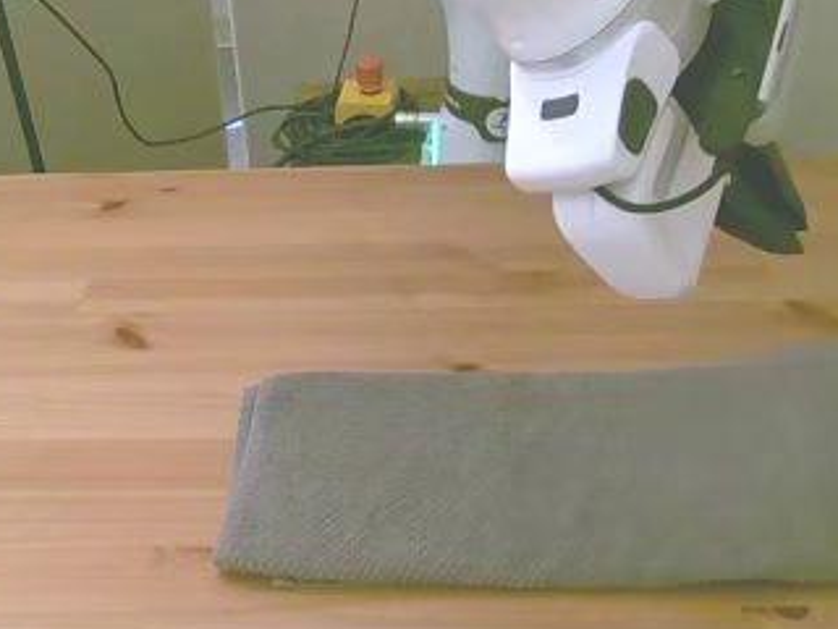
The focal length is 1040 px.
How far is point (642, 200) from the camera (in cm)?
46.2
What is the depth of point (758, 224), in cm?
56.5
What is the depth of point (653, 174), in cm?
48.5
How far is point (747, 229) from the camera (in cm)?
57.5
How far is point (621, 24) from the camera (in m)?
0.447
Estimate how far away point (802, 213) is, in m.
0.580
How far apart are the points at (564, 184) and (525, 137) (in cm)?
3.2
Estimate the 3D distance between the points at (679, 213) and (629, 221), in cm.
4.5
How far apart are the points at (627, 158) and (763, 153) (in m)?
0.153
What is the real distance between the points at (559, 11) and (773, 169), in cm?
19.4
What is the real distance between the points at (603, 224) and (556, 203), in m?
0.027
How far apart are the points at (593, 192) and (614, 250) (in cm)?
3.0
